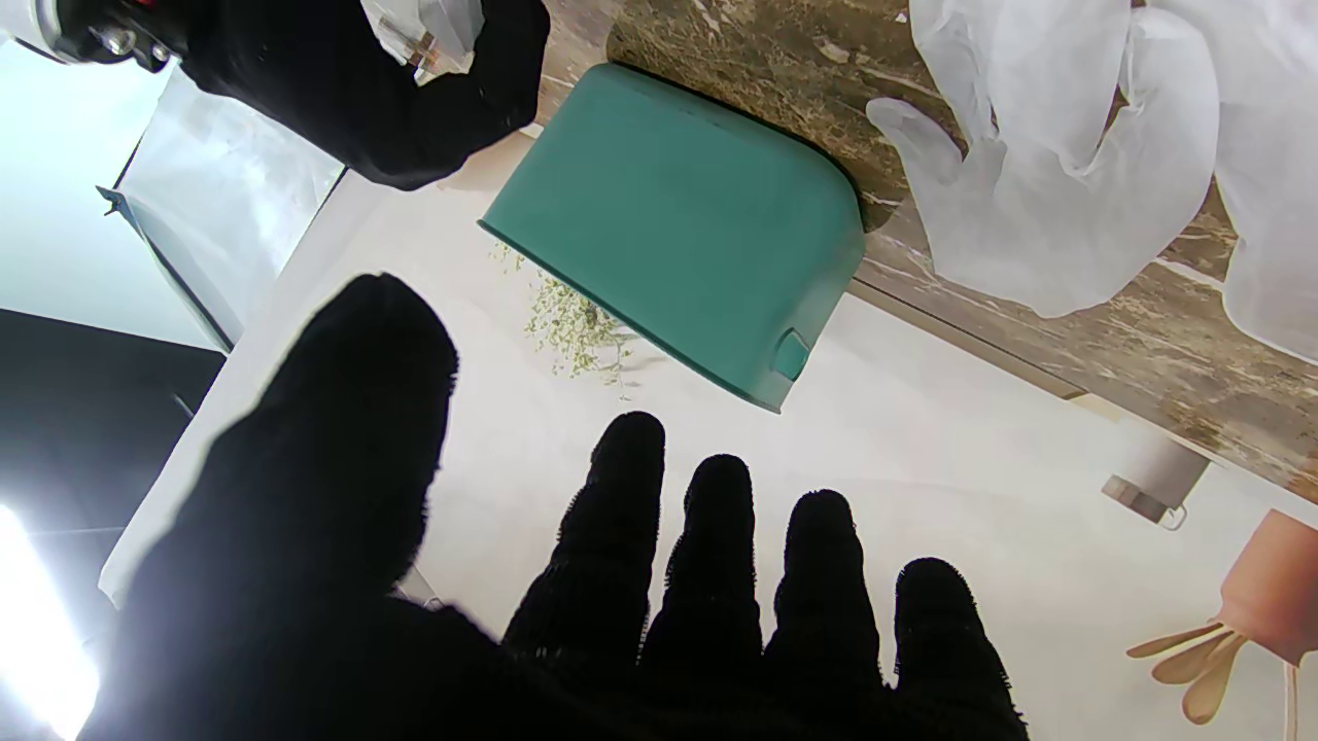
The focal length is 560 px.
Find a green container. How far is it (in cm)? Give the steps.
Location: (670, 207)
Edge pixels: (625, 323), (755, 121)
Size in the image = √((755 - 625)² + (323 - 121)²) = 240 px
Actual size ≈ 14.5 cm
Distance = focal length · actual size / size in the image = 560 · 14.5 / 240 = 33.8 cm
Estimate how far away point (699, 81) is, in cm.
34.4
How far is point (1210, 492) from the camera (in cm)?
47.0
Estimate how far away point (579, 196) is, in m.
0.37
